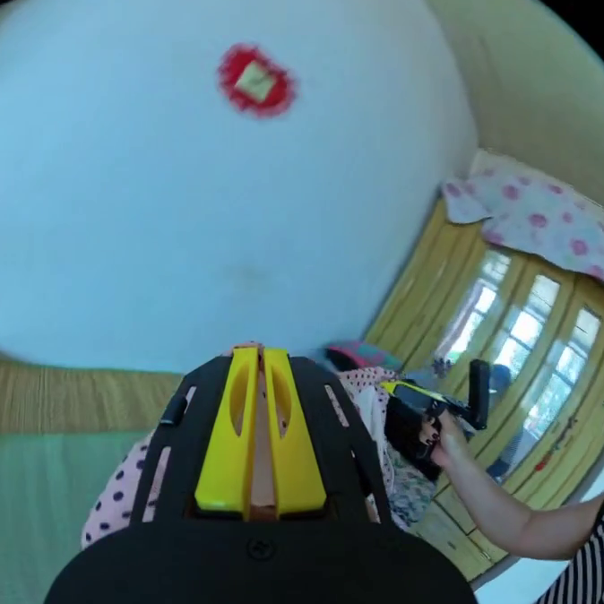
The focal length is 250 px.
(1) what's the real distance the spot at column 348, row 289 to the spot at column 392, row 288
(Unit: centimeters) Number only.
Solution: 58.3
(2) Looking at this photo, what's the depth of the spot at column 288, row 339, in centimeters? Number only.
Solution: 131.9
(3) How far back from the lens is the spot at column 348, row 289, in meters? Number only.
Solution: 1.457
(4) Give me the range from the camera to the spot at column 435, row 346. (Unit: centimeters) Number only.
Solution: 166.4
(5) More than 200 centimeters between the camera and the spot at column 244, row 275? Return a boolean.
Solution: False
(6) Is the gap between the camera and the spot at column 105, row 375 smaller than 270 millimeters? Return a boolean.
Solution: False
